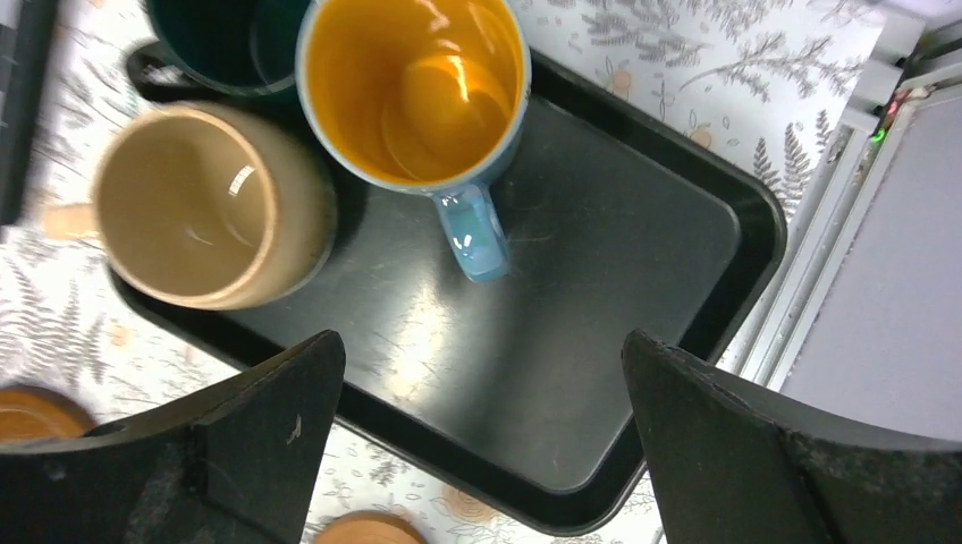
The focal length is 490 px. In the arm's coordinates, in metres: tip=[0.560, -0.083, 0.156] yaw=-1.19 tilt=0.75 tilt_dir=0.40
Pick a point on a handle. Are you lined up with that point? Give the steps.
Handle: pixel (465, 206)
Spot straight below the gripper: (490, 276)
Offset right in the image ≈ -0.007 m
Offset up in the image ≈ 0.041 m
Image right, in the arm's axes = (cos(yaw), sin(yaw)) = (cos(-1.19), sin(-1.19)) = (0.372, -0.928)
Image up, in the arm's axes = (-sin(yaw), cos(yaw)) = (0.928, 0.372)
Move = offset right * image right + offset up * image up = -0.007 * (0.372, -0.928) + 0.041 * (0.928, 0.372) = (0.035, 0.022) m
Target = tip + move = (0.560, -0.083) + (0.035, 0.022) = (0.595, -0.061) m
Length of the move = sqrt(0.035^2 + 0.022^2) = 0.041 m
Lined up (within 0.02 m)? 0.041 >= 0.02, so no
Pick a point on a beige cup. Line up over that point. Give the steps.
Beige cup: pixel (211, 212)
Spot straight below the gripper: (490, 276)
Offset right in the image ≈ -0.151 m
Offset up in the image ≈ 0.040 m
Image right, in the arm's axes = (cos(yaw), sin(yaw)) = (cos(-1.19), sin(-1.19)) = (0.372, -0.928)
Image up, in the arm's axes = (-sin(yaw), cos(yaw)) = (0.928, 0.372)
Move = offset right * image right + offset up * image up = -0.151 * (0.372, -0.928) + 0.040 * (0.928, 0.372) = (-0.019, 0.155) m
Target = tip + move = (0.560, -0.083) + (-0.019, 0.155) = (0.541, 0.072) m
Length of the move = sqrt((-0.019)^2 + 0.155^2) = 0.156 m
Lined up before moving (within 0.02 m)? 0.156 >= 0.02, so no
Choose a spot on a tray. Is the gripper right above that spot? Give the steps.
Tray: pixel (486, 391)
Spot straight below the gripper: (490, 276)
Offset right in the image ≈ -0.003 m
Offset up in the image ≈ -0.073 m
Image right, in the arm's axes = (cos(yaw), sin(yaw)) = (cos(-1.19), sin(-1.19)) = (0.372, -0.928)
Image up, in the arm's axes = (-sin(yaw), cos(yaw)) = (0.928, 0.372)
Move = offset right * image right + offset up * image up = -0.003 * (0.372, -0.928) + (-0.073) * (0.928, 0.372) = (-0.069, -0.024) m
Target = tip + move = (0.560, -0.083) + (-0.069, -0.024) = (0.491, -0.107) m
Length of the move = sqrt((-0.069)^2 + (-0.024)^2) = 0.073 m
Lined up (within 0.02 m)? 0.073 >= 0.02, so no
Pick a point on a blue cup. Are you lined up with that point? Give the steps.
Blue cup: pixel (412, 67)
Spot straight below the gripper: (490, 276)
Offset right in the image ≈ -0.044 m
Offset up in the image ≈ 0.121 m
Image right, in the arm's axes = (cos(yaw), sin(yaw)) = (cos(-1.19), sin(-1.19)) = (0.372, -0.928)
Image up, in the arm's axes = (-sin(yaw), cos(yaw)) = (0.928, 0.372)
Move = offset right * image right + offset up * image up = -0.044 * (0.372, -0.928) + 0.121 * (0.928, 0.372) = (0.096, 0.086) m
Target = tip + move = (0.560, -0.083) + (0.096, 0.086) = (0.656, 0.003) m
Length of the move = sqrt(0.096^2 + 0.086^2) = 0.129 m
Lined up (within 0.02 m)? 0.129 >= 0.02, so no
